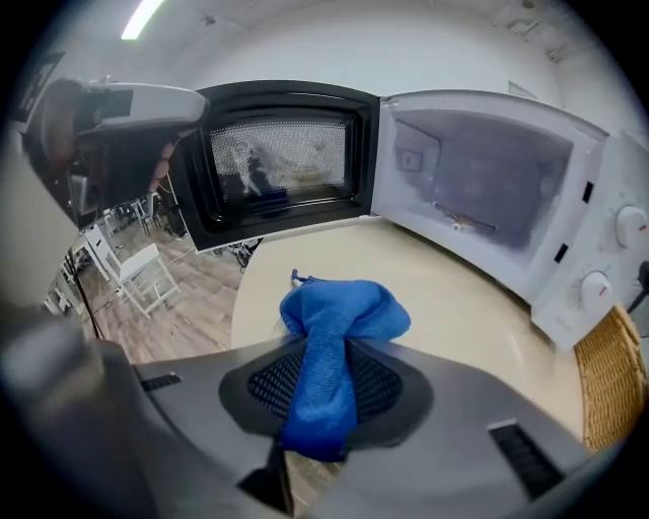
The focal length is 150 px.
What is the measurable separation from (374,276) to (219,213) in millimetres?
252

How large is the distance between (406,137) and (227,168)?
344mm

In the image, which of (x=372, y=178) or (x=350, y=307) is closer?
(x=350, y=307)

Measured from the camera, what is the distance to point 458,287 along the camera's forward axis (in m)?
0.169

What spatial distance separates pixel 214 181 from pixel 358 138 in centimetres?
24.9

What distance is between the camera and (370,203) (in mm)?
307

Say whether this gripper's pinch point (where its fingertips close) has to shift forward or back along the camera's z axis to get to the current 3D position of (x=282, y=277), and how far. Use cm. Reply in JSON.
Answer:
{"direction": "forward", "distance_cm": 8.4}

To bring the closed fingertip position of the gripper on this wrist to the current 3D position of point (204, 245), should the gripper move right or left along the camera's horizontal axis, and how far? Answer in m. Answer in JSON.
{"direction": "left", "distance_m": 0.198}

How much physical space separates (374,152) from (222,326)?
4.205 feet

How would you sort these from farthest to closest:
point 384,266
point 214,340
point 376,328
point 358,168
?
point 214,340
point 358,168
point 384,266
point 376,328

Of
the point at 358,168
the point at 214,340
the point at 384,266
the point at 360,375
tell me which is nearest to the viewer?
the point at 360,375

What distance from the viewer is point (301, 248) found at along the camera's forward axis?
0.245 metres

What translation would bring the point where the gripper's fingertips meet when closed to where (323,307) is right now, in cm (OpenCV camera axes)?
(0.5, -1.9, 0.1)

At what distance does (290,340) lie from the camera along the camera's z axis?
9.5 cm

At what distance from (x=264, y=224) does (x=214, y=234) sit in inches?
3.32

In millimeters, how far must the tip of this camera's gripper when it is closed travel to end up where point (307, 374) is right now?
31

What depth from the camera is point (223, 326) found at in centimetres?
92.7

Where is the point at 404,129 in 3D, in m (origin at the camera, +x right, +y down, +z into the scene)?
(0.155, -0.262, 0.232)

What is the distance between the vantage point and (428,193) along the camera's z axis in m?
0.359

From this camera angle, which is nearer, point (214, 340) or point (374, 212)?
point (374, 212)

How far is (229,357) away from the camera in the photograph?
61 mm

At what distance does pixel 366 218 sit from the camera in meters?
0.324

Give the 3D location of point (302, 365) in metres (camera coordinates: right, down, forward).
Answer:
(-0.017, 0.075, 0.095)

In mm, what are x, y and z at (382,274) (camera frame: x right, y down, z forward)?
(74, 19, 195)

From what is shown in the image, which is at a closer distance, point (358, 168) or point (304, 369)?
point (304, 369)

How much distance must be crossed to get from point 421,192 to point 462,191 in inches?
4.79

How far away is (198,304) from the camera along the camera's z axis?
1045 millimetres
